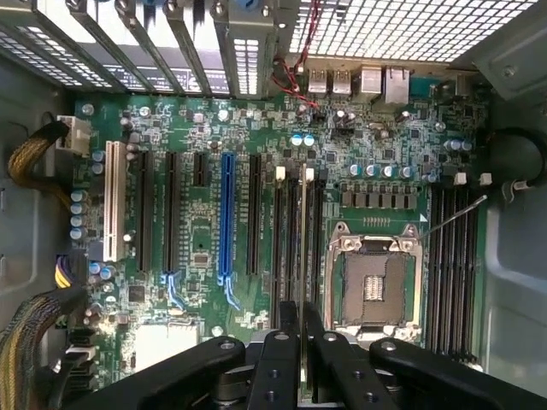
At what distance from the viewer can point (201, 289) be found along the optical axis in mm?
257

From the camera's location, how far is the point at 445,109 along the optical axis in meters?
0.266

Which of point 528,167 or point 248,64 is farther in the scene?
point 528,167

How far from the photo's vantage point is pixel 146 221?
0.816ft

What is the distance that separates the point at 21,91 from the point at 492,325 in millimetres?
370

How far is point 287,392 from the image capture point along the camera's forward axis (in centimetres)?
7.7

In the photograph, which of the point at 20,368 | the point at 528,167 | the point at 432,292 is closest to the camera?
the point at 20,368

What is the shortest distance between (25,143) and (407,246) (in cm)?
26.0

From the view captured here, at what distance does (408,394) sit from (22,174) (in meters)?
0.213

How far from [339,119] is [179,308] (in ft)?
0.617

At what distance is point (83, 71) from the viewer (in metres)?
0.209

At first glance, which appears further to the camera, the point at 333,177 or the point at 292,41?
the point at 333,177

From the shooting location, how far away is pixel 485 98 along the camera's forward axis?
10.49 inches

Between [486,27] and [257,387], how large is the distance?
0.686 ft

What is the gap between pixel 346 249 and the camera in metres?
0.257

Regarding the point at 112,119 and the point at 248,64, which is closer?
the point at 248,64

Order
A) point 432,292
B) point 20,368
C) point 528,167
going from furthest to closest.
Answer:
point 432,292 > point 528,167 > point 20,368

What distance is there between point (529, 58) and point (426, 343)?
208 millimetres

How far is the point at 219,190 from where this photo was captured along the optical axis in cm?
25.6

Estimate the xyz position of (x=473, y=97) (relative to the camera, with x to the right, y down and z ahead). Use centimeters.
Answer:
(16.0, -8.9, 26.5)

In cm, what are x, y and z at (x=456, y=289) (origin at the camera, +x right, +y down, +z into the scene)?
(14.5, 6.3, 26.3)

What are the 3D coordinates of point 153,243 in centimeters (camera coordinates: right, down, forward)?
(-9.0, 2.6, 25.3)

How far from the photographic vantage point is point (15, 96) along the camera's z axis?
7.84 inches
